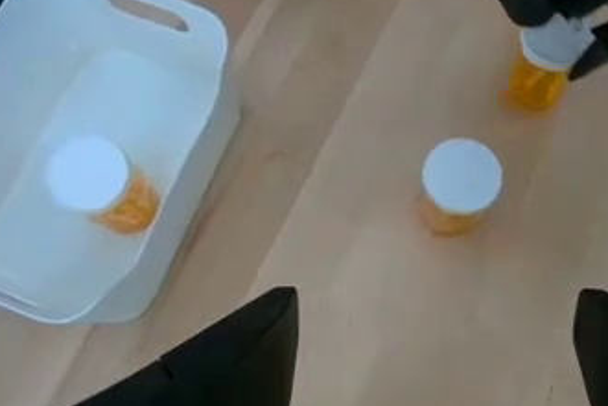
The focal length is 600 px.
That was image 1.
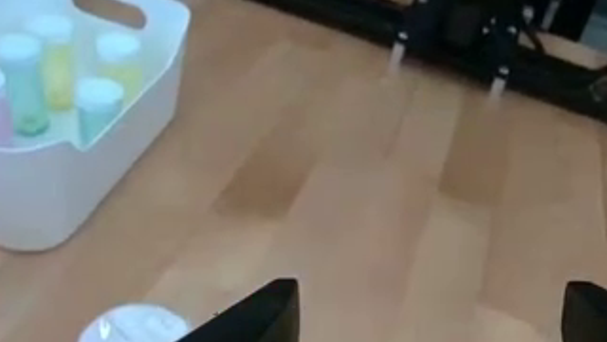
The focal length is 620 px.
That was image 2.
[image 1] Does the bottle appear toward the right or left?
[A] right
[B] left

[A] right

